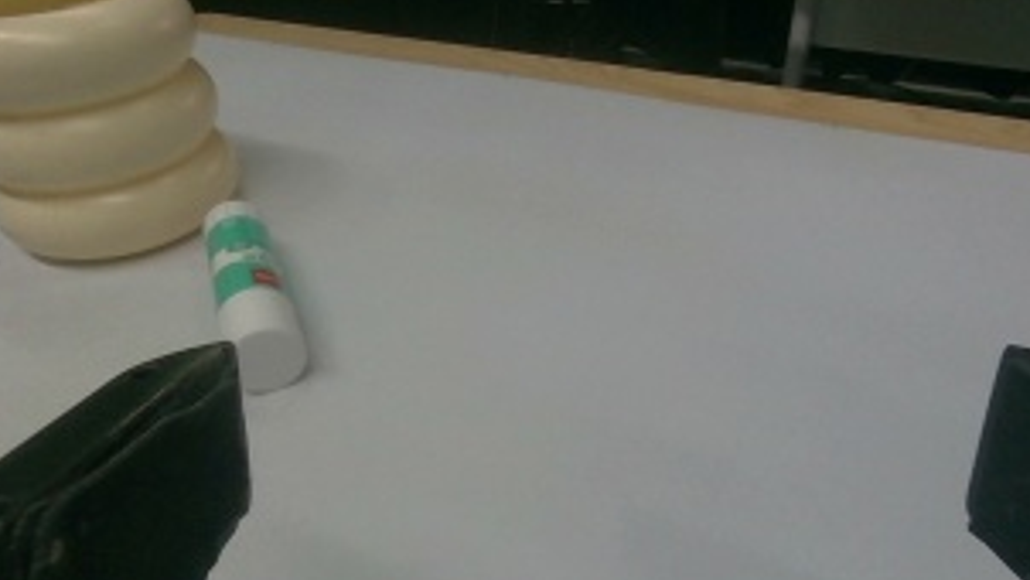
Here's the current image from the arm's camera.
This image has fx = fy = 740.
the glue stick width estimate (cm):
2.1
point-to-point distance the cream ringed pen holder near (52, 49)–the glue stick near (257, 322) (cm):
12.8
the glue stick camera range (cm):
23.7
measured depth of the cream ringed pen holder (cm):
25.9
